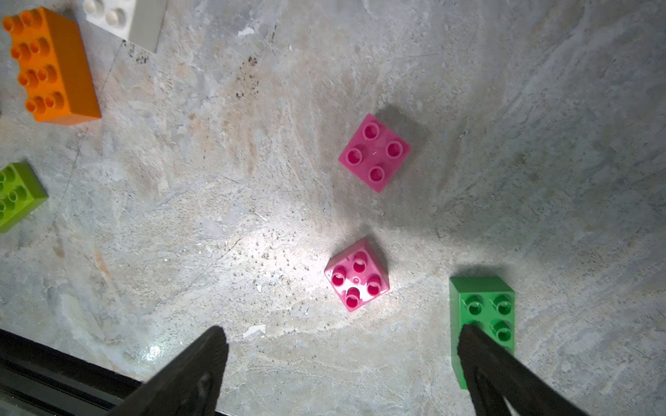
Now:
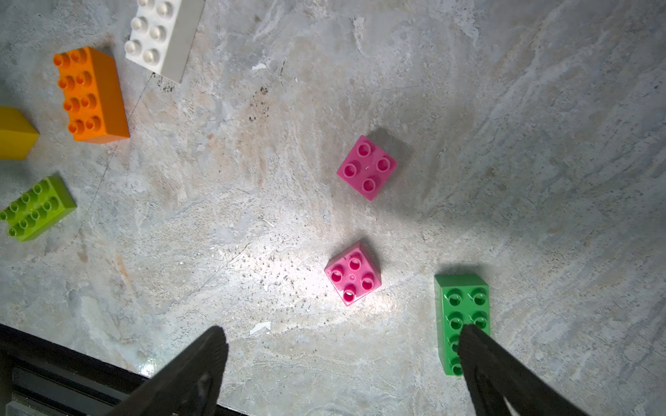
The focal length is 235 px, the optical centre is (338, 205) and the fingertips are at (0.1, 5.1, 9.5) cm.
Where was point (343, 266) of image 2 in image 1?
[346, 267]
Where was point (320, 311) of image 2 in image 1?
[320, 314]
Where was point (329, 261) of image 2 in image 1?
[330, 261]
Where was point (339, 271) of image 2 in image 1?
[341, 274]
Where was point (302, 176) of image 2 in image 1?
[299, 163]
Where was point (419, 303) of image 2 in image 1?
[432, 308]
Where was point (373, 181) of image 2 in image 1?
[381, 170]
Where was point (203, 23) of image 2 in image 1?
out of view
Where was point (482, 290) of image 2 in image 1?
[507, 297]
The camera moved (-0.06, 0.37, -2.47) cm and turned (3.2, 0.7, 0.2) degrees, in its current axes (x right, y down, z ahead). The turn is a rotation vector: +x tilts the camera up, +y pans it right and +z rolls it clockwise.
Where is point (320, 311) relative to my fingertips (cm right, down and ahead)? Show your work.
In image 1: (320, 314)
Lens distortion: small
Corrected for the turn = (320, 314) rotated by (-3.2, -0.7, -0.2) degrees = (317, 331)
Parallax in y = 331 - 311 = 20 px
Pixels from centre = 331 - 205 = 126 px
Depth = (focal length × move down - pixels from centre × move ahead) / parallax = (235 × 0.37 - 126 × (-2.47)) / 20 = (86.95 - (-311.22)) / 20 = 398.17 / 20 = 19.9 cm
Right of the camera ≈ -1.5 cm
Down from the camera ≈ 8.4 cm
From the fingertips = (right, down, depth) - fingertips = (-1.5, 8.4, 19.9) - (0.1, 5.1, 9.5) = (-1.6, 3.3, 10.4) cm
If I closed now, would that point be between the fingertips? no
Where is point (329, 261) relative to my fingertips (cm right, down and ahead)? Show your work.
In image 1: (330, 261)
Lens distortion: small
Corrected for the turn = (330, 261) rotated by (-3.2, -0.7, -0.2) degrees = (327, 275)
Parallax in y = 275 - 261 = 14 px
Pixels from centre = 275 - 205 = 70 px
Depth = (focal length × move down - pixels from centre × move ahead) / parallax = (235 × 0.37 - 70 × (-2.47)) / 14 = (86.95 - (-172.9)) / 14 = 259.85 / 14 = 18.6 cm
Right of the camera ≈ -0.7 cm
Down from the camera ≈ 4.2 cm
From the fingertips = (right, down, depth) - fingertips = (-0.7, 4.2, 18.6) - (0.1, 5.1, 9.5) = (-0.8, -0.9, 9.1) cm
If I closed now, would that point be between the fingertips? no
